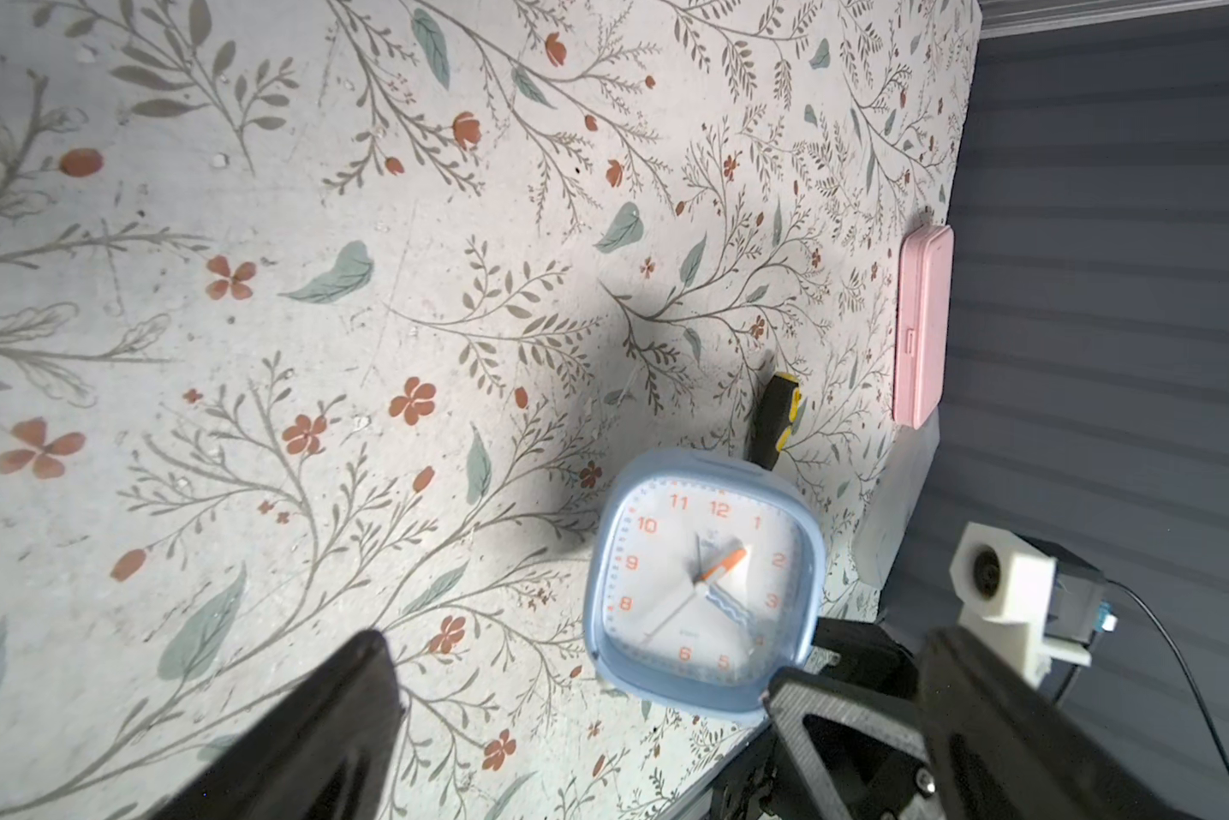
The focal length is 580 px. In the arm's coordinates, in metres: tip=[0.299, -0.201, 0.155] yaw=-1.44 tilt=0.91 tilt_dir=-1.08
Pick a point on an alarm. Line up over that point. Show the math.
Alarm: at (703, 599)
Spot straight below the gripper: (312, 448)
Error right in the image: about 0.106 m
Error up in the image: about -0.071 m
Image right, in the arm's axes = (cos(yaw), sin(yaw)) = (cos(-1.44), sin(-1.44)) = (0.130, -0.991)
Image up, in the arm's axes = (-sin(yaw), cos(yaw)) = (0.991, 0.130)
Move = error right * image right + error up * image up = 0.106 * (0.130, -0.991) + (-0.071) * (0.991, 0.130) = (-0.057, -0.114) m
New position = tip + move = (0.299, -0.201) + (-0.057, -0.114) = (0.242, -0.315) m
Length of the move = sqrt((-0.057)^2 + (-0.114)^2) = 0.127 m
Lined up to begin with (within 0.02 m)? 0.127 >= 0.02, so no
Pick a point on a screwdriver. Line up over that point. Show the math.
Screwdriver: at (772, 421)
Spot straight below the gripper: (312, 448)
Error right in the image: about 0.272 m
Error up in the image: about -0.060 m (measured in the arm's xy plane; from this camera angle, the point appears above the landing spot)
Image right, in the arm's axes = (cos(yaw), sin(yaw)) = (cos(-1.44), sin(-1.44)) = (0.130, -0.991)
Image up, in the arm's axes = (-sin(yaw), cos(yaw)) = (0.991, 0.130)
Move = error right * image right + error up * image up = 0.272 * (0.130, -0.991) + (-0.060) * (0.991, 0.130) = (-0.024, -0.277) m
New position = tip + move = (0.299, -0.201) + (-0.024, -0.277) = (0.275, -0.478) m
Length of the move = sqrt((-0.024)^2 + (-0.277)^2) = 0.278 m
Lined up to begin with (within 0.02 m)? 0.278 >= 0.02, so no
